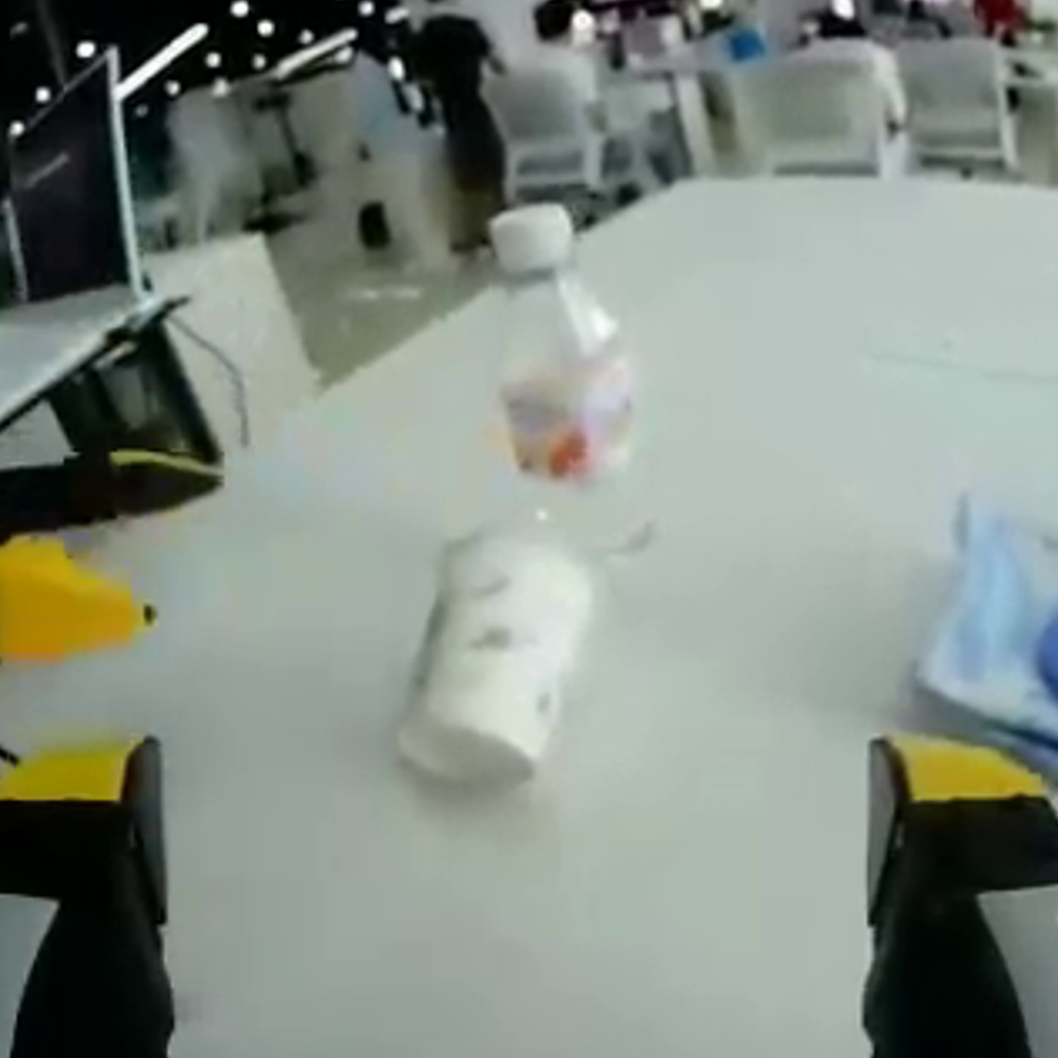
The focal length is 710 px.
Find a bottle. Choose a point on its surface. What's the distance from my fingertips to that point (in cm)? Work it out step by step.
Where the fingertips would meet: pixel (566, 728), depth ≈ 12.8 cm
Bottle: pixel (564, 366), depth ≈ 28.9 cm
Forward = object depth - fingertip depth = 28.9 - 12.8 = 16.1 cm
Right of the fingertips ≈ 1.2 cm
Down from the fingertips ≈ -8.5 cm
Distance = sqrt(forward^2 + right^2 + down^2) = sqrt(16.1^2 + 1.2^2 + (-8.5)^2) = 18.2 cm
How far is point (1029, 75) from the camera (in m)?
1.989
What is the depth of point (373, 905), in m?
0.214
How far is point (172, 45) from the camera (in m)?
4.054
